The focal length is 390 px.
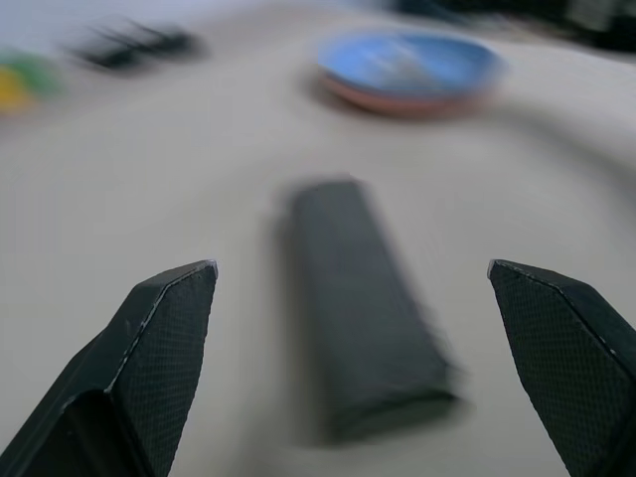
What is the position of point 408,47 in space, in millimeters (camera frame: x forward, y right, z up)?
(490, 114, 242)

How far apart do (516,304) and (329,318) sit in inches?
3.68

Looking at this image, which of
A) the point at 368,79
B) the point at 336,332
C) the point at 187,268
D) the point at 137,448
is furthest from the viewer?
the point at 368,79

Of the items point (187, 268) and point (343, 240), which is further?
point (343, 240)

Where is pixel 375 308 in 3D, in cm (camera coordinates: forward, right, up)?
(17.3, 2.5, -3.1)

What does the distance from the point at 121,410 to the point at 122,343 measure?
0.010m

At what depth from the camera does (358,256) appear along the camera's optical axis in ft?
0.653

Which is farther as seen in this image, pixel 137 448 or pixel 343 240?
pixel 343 240

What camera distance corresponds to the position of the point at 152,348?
6.7cm

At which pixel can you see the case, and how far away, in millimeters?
[363, 322], 169 millimeters

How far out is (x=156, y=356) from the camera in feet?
0.223

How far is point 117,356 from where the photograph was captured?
2.37 inches

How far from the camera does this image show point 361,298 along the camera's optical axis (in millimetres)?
179

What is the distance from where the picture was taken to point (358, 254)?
20.0 cm

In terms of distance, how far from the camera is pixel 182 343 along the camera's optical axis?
3.12 inches

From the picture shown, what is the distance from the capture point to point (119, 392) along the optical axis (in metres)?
0.058

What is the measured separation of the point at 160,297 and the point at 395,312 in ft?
0.389

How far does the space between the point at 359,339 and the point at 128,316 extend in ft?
0.363
